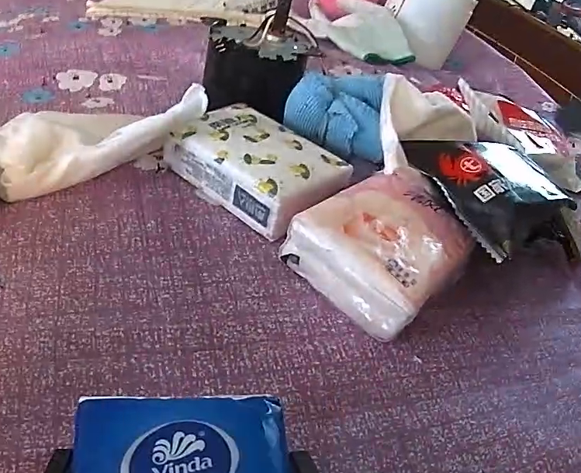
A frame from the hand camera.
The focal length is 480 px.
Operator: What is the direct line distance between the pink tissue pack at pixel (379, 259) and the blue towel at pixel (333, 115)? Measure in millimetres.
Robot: Approx. 100 millimetres
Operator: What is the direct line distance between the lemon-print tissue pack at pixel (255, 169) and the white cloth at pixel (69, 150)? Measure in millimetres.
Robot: Approx. 83 millimetres
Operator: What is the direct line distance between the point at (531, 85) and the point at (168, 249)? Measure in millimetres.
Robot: Approx. 487 millimetres
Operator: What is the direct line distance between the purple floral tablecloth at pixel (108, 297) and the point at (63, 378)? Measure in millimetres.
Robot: Approx. 36 millimetres
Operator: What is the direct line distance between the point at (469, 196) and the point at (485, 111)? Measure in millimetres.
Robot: Approx. 119 millimetres
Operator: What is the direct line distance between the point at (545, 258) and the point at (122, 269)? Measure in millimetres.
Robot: Approx. 229 millimetres
